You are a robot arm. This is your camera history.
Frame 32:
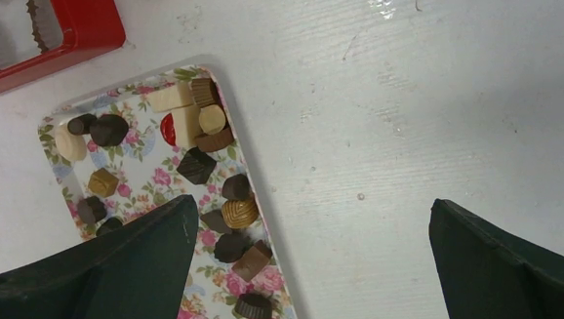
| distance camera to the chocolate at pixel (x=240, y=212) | 0.375 m |
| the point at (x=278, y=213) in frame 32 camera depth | 0.386 m |
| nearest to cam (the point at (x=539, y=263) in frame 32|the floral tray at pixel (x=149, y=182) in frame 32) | The point at (x=539, y=263) in frame 32 |
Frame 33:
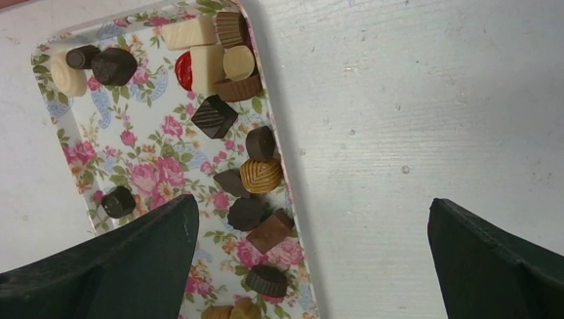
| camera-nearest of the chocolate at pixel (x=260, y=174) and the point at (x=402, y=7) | The point at (x=402, y=7) |
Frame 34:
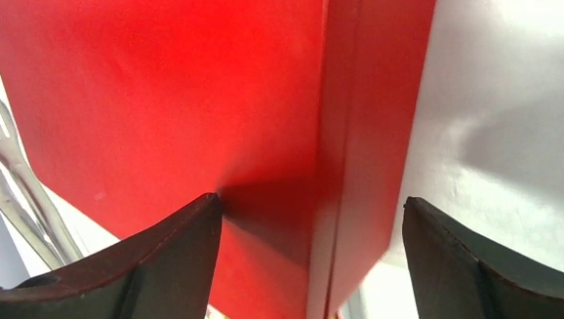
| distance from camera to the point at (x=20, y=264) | 0.711 m |
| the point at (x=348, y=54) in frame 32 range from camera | 0.323 m |
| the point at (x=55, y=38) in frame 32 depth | 0.396 m |
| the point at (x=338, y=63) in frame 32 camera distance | 0.328 m |
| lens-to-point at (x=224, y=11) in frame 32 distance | 0.350 m |
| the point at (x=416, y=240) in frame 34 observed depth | 0.127 m |
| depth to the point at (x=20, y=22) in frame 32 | 0.411 m |
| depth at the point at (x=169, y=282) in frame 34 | 0.099 m |
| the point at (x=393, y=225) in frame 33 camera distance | 0.316 m |
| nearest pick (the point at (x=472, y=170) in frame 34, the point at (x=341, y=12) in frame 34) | The point at (x=341, y=12) in frame 34 |
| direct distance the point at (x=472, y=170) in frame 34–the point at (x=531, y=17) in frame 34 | 0.058 m |
